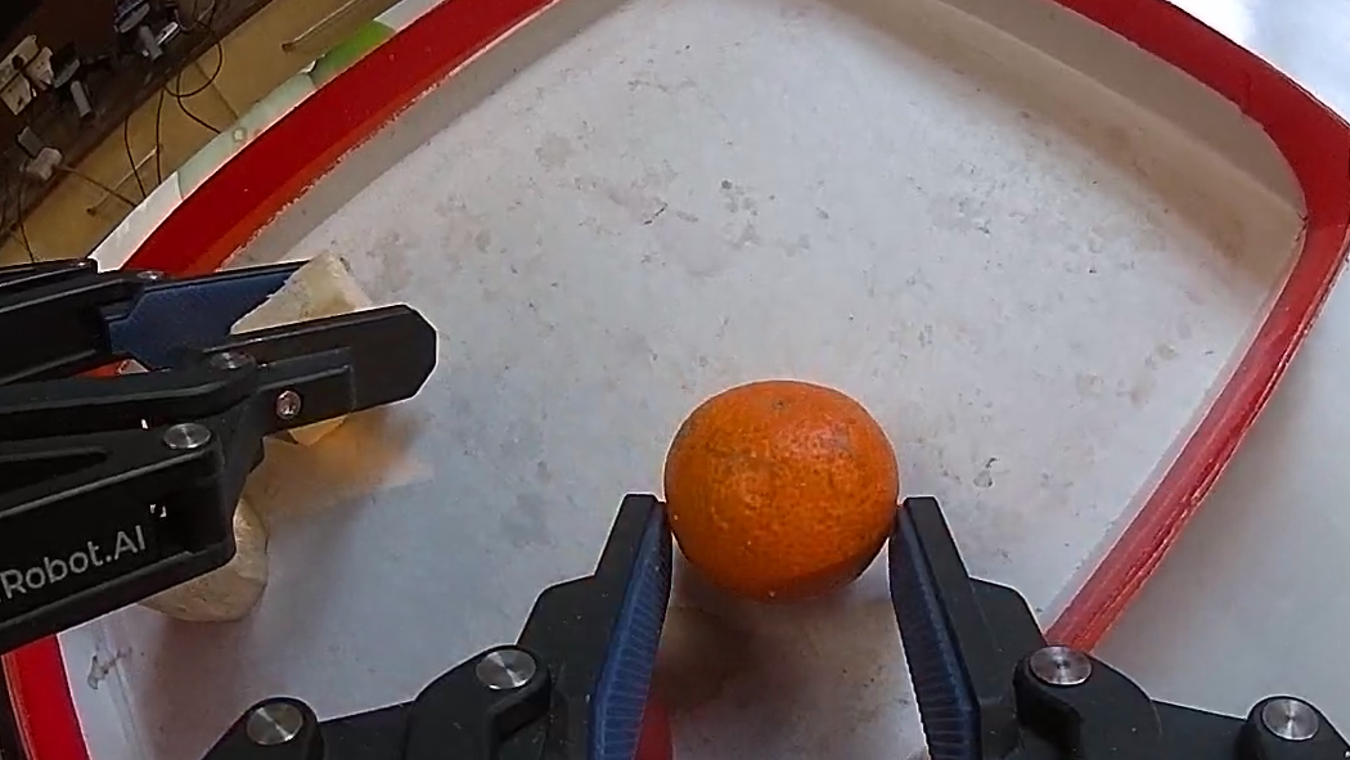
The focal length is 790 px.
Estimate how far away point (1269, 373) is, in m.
0.112
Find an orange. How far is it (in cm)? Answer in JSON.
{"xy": [782, 488], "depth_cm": 10.6}
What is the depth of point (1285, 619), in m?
0.113
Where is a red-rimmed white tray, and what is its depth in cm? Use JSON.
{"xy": [1319, 253], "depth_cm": 12.9}
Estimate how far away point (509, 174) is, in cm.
19.0
